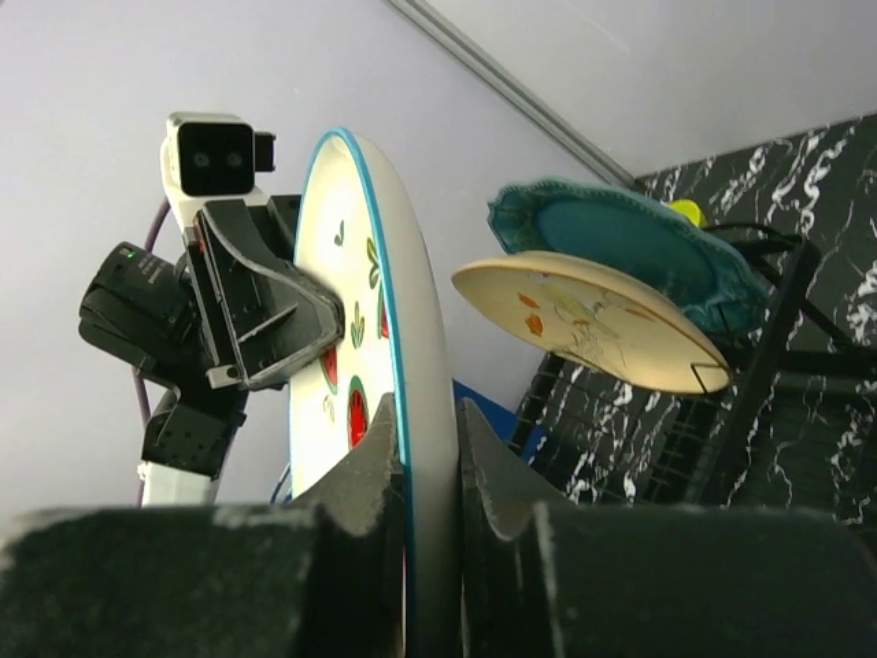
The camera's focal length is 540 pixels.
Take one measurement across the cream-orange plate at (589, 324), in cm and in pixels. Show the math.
Real span ≈ 17.1 cm
Opposite edges: (465, 266), (728, 367)
Apparent span = sqrt((728 - 465)^2 + (367 - 266)^2) = 282 px
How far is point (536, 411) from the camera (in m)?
0.48
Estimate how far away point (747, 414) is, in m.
0.30
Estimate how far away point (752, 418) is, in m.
0.30
